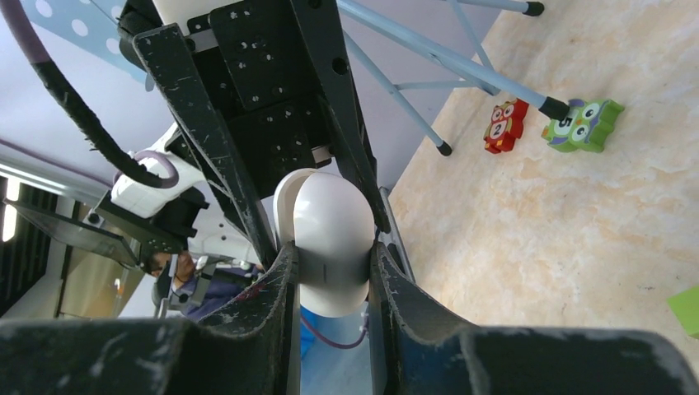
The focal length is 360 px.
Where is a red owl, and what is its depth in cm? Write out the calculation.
Pixel: (503, 132)
Edges: (491, 121), (522, 132)
Span in the image = √((522 - 491)² + (132 - 121)²) = 33 px
Physical span ≈ 4.6 cm
Depth = focal length × physical span / span in the image = 360 × 4.6 / 33 = 50.2 cm
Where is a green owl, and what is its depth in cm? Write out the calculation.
Pixel: (581, 132)
Edges: (568, 151), (593, 101)
Span in the image = √((593 - 568)² + (151 - 101)²) = 56 px
Physical span ≈ 5.3 cm
Depth = focal length × physical span / span in the image = 360 × 5.3 / 56 = 34.1 cm
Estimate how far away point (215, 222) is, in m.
0.51
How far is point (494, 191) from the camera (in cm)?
47.3
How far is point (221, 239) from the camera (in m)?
0.51
